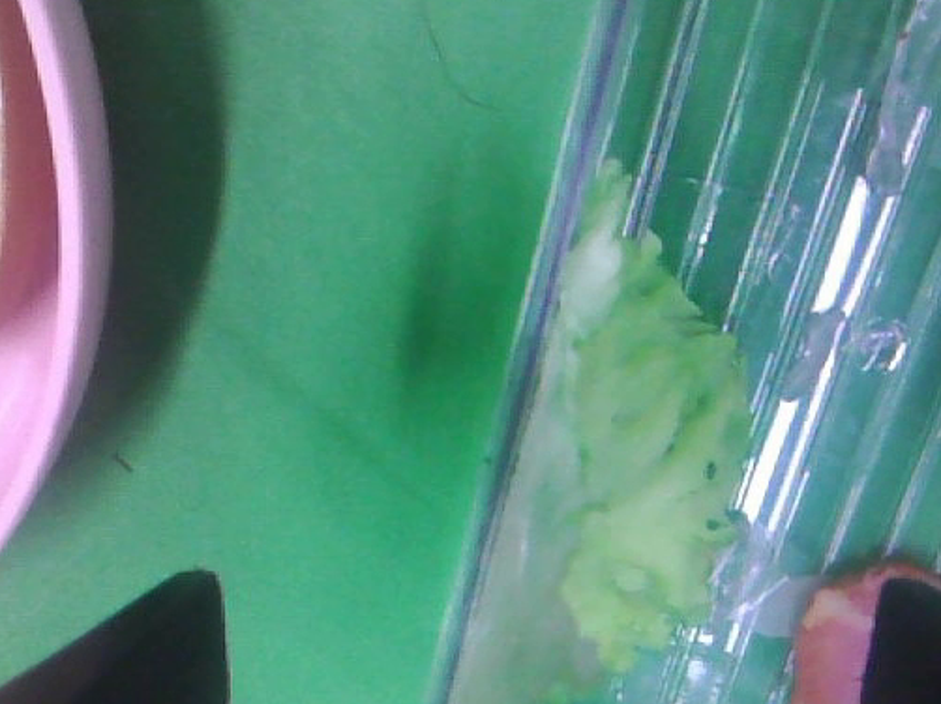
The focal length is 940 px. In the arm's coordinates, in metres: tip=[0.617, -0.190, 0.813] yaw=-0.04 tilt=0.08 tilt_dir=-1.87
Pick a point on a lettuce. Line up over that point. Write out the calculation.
Lettuce: pixel (645, 474)
Where the gripper would land: (552, 416)
Offset right in the image: about 0.018 m
Offset up in the image: about -0.005 m
Image right, in the arm's axes = (cos(yaw), sin(yaw)) = (cos(-0.04), sin(-0.04)) = (0.999, -0.040)
Image up, in the arm's axes = (-sin(yaw), cos(yaw)) = (0.040, 0.999)
Move = offset right * image right + offset up * image up = 0.018 * (0.999, -0.040) + (-0.005) * (0.040, 0.999) = (0.018, -0.006) m
New position = tip + move = (0.617, -0.190) + (0.018, -0.006) = (0.635, -0.196) m
Distance to move = sqrt(0.018^2 + (-0.006)^2) = 0.019 m
Lined up already (within 0.02 m)? 0.019 < 0.02, so yes
